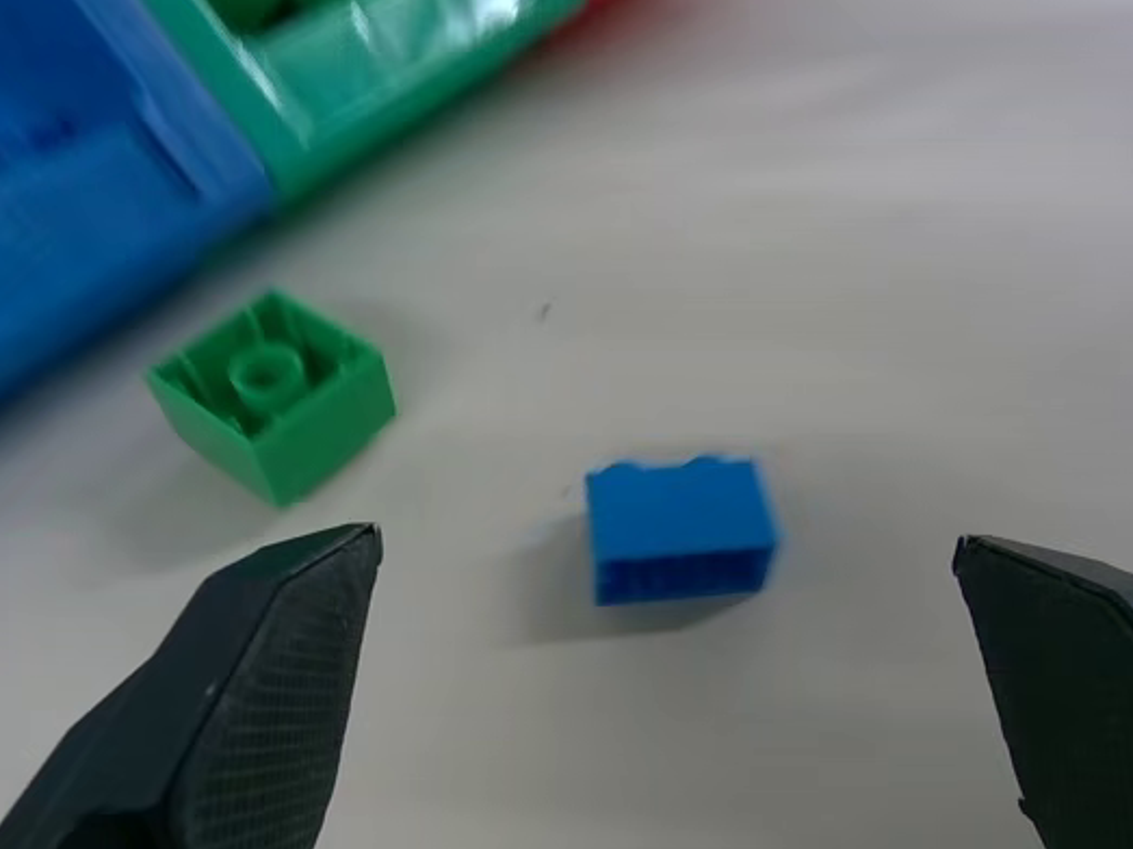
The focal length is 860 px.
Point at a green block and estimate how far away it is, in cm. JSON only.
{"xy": [276, 395], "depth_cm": 16.6}
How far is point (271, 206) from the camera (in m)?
0.198
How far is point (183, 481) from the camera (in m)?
0.181
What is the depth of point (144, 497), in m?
0.179
